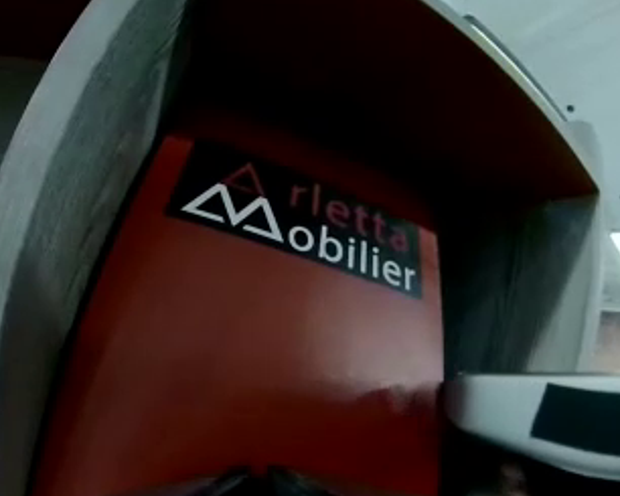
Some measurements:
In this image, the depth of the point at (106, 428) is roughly 0.085 m.
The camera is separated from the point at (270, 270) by 0.137 m.
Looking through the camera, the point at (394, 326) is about 0.153 m away.
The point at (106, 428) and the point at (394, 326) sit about 0.140 m from each other.
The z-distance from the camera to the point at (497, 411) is 0.093 m.
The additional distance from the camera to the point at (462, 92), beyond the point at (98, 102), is 0.080 m.
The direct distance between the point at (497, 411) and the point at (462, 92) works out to 0.147 m.
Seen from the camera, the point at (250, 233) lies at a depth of 0.142 m.
